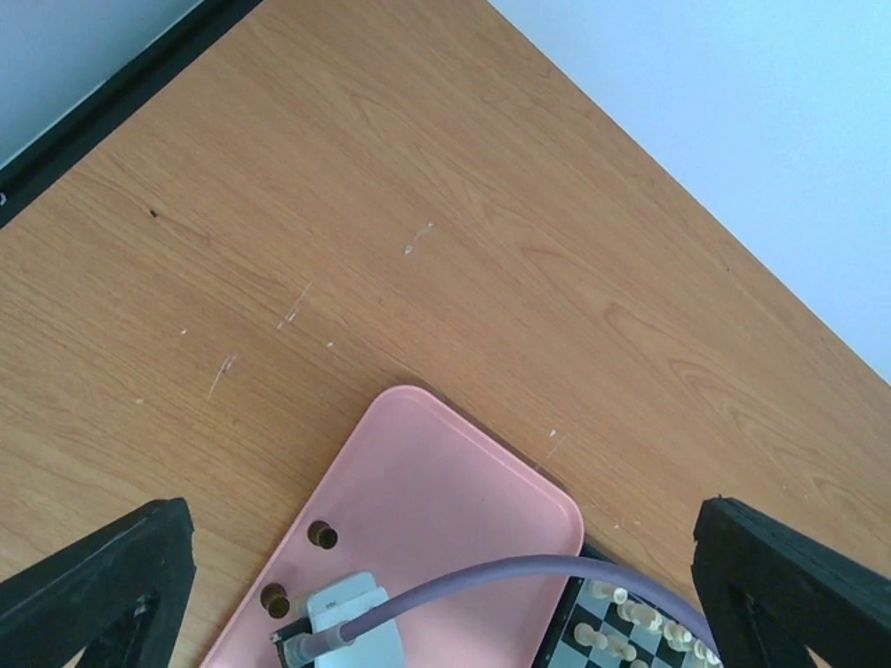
Prompt: how much do we shift the wrist sideways to center the fingers on the pink tray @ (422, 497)
Response: About 16 mm left.

Prompt: Depth estimate for the pink tray, please.
Response: 425 mm or so.

